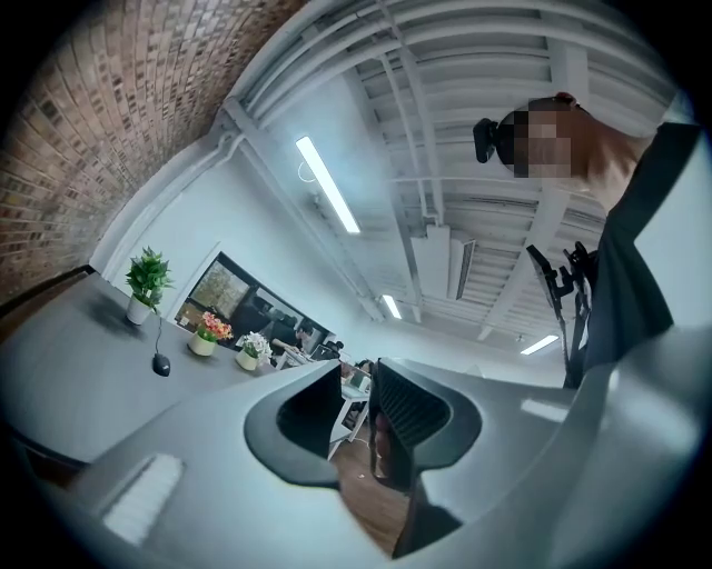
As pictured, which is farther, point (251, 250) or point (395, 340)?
point (395, 340)

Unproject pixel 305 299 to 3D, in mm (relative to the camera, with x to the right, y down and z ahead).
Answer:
(-1176, 397, 3668)

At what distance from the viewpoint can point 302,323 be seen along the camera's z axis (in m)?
3.889

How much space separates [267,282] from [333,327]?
2507 millimetres

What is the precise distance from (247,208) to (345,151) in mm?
1633

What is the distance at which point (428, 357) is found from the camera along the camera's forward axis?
414.1 centimetres

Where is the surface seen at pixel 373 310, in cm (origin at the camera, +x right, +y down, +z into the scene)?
(46.0, 85.6, 492.2)

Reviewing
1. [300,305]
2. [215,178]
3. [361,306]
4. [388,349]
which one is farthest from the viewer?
[361,306]

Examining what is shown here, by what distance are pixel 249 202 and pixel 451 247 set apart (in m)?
2.914

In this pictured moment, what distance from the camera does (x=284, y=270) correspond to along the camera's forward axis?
9.964 feet

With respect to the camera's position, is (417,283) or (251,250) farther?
(417,283)

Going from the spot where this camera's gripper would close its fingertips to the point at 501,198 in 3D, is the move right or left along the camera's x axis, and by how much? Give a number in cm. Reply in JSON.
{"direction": "right", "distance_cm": 151.9}

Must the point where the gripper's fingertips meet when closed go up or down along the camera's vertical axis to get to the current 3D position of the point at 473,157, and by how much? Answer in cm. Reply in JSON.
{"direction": "up", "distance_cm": 124.3}

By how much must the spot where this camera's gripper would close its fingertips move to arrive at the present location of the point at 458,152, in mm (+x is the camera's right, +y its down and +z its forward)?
(958, -1291, 1117)

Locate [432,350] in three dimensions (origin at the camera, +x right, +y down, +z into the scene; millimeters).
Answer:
(2041, 1893, 4205)

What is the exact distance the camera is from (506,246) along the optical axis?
5.799 ft

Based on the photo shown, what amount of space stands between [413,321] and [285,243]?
159.45 inches

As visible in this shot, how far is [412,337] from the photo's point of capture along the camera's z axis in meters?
4.626

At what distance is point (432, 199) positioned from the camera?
172.9 cm

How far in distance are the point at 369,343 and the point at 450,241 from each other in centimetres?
399.6

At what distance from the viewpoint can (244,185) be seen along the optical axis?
6.513ft

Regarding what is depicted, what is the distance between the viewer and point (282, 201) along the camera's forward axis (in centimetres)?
220.3

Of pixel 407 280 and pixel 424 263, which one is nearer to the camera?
pixel 424 263

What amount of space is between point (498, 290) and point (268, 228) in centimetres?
412.8

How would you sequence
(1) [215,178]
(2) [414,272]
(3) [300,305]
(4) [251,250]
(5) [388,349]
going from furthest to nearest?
(5) [388,349], (3) [300,305], (2) [414,272], (4) [251,250], (1) [215,178]

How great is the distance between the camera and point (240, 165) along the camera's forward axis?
6.006 feet

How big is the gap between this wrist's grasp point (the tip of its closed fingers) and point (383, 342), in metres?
5.120
